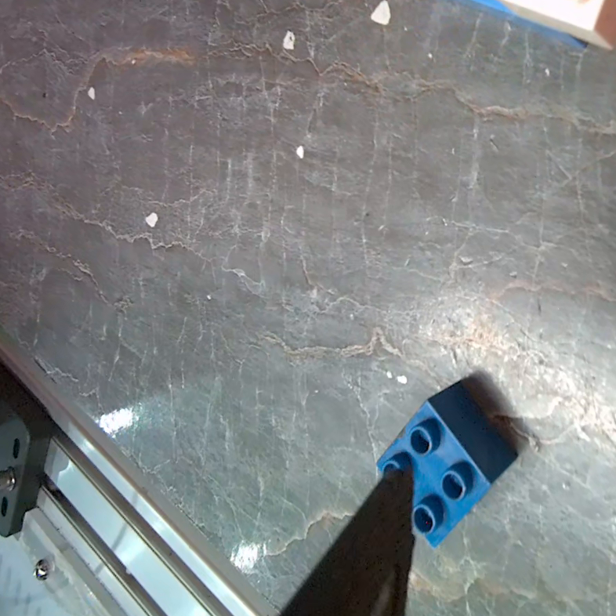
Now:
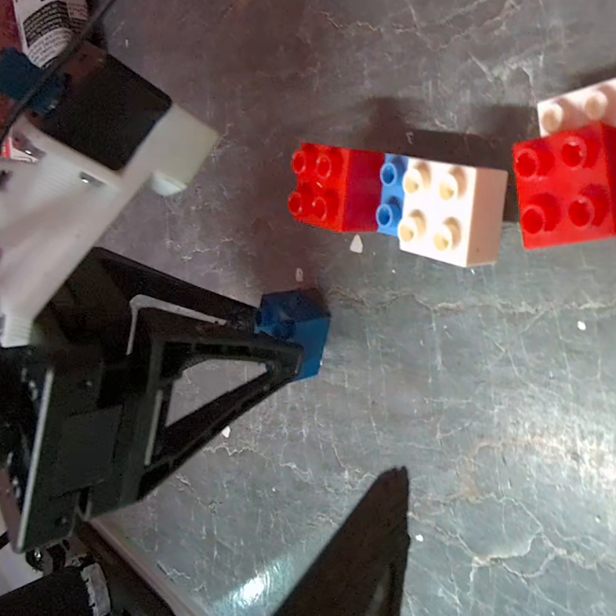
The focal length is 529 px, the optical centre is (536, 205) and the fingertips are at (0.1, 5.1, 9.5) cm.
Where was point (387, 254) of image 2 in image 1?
[424, 32]
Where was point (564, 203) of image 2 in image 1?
out of view
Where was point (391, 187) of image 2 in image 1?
out of view
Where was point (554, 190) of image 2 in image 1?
out of view
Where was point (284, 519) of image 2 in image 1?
[219, 332]
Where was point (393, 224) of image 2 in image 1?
out of view
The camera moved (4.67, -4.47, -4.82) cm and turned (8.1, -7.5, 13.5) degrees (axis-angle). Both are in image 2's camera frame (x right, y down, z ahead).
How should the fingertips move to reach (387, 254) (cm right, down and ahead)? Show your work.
Same point in image 1: (424, 32)
Lens distortion: small, but non-square pixels can throw off triangulation
Depth ~ 25.1 cm
Right of the camera = (x - centre x) * depth / focal length = (387 - 536) * 25.1 / 529 = -7.1 cm
Down from the camera = (y - centre y) * depth / focal length = (254 - 205) * 25.1 / 529 = 2.3 cm
Offset = (right, down, depth) - fingertips = (-7.1, 2.3, 25.1) - (0.1, 5.1, 9.5) = (-7.2, -2.8, 15.6) cm
Between the fingers? no
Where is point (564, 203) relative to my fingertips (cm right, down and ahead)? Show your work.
Same point in image 1: out of view, so can't triangulate
Depth ~ 15.6 cm
Right of the camera = (x - centre x) * depth / focal length = (564 - 536) * 15.6 / 529 = 0.8 cm
Down from the camera = (y - centre y) * depth / focal length = (203 - 205) * 15.6 / 529 = -0.1 cm
Offset = (right, down, depth) - fingertips = (0.8, -0.1, 15.6) - (0.1, 5.1, 9.5) = (0.7, -5.2, 6.1) cm
Between the fingers? no
